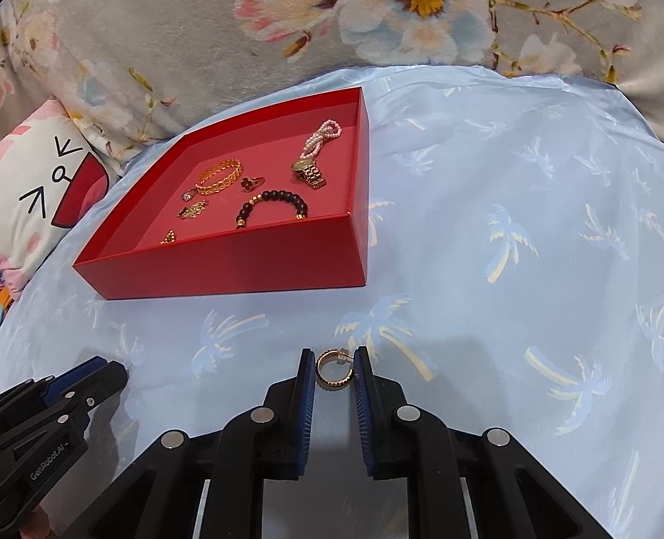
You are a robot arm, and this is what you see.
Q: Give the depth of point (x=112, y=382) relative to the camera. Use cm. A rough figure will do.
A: That's 13 cm.
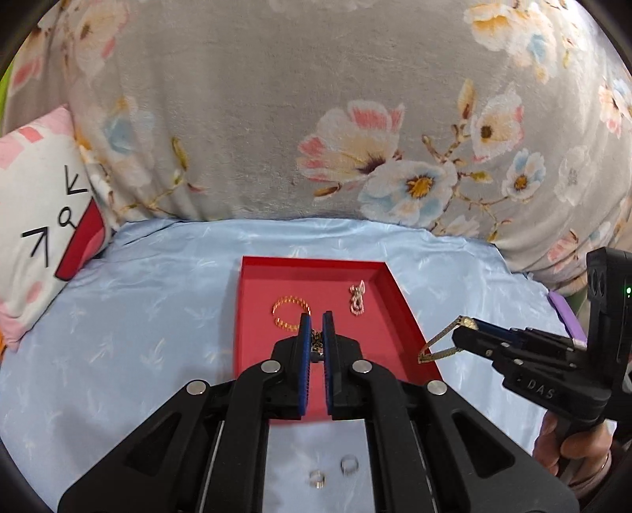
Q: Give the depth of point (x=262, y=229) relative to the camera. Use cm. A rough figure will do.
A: That's 46 cm.
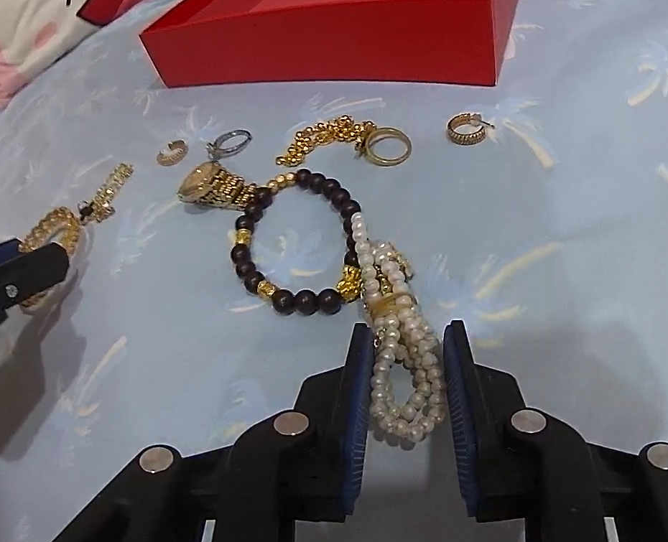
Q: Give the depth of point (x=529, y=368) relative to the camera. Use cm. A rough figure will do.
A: That's 12 cm.
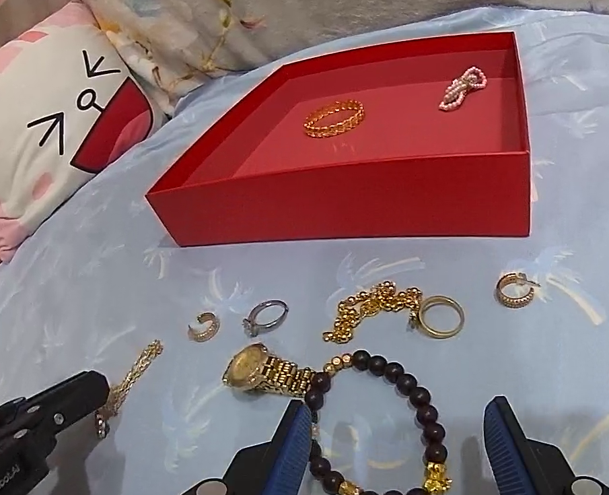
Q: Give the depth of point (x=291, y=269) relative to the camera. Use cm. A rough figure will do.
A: That's 23 cm.
